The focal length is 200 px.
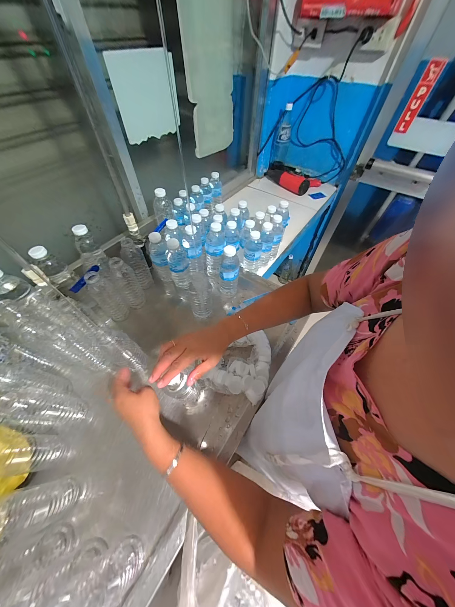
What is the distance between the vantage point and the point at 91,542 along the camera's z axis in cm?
34.5

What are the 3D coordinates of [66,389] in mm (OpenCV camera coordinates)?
(-377, 202, 469)

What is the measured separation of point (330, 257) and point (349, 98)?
133.5 cm

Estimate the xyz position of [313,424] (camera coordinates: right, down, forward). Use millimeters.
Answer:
(94, 132, 218)

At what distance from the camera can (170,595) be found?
22.25 inches

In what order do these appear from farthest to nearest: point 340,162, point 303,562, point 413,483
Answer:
point 340,162
point 303,562
point 413,483

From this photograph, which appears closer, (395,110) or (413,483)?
(413,483)

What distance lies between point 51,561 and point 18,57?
1.068m

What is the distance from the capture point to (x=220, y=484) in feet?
0.945

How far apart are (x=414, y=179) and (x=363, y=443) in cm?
122.4

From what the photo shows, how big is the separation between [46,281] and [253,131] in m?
1.127

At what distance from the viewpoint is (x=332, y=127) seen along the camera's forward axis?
38.53 inches

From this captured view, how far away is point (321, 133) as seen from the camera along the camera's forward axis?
1008 millimetres

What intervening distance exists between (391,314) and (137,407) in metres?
0.378

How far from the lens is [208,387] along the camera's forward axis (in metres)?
0.480

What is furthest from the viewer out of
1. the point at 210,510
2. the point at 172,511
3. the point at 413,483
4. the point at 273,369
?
the point at 273,369

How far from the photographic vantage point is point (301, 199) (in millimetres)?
1036

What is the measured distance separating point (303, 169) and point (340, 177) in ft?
0.655

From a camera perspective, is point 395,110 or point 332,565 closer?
point 332,565

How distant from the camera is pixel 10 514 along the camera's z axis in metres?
0.315

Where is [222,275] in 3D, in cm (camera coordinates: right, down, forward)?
(-1.4, -7.8, 56.4)

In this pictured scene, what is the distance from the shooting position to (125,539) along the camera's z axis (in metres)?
0.346

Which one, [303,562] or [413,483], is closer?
[413,483]
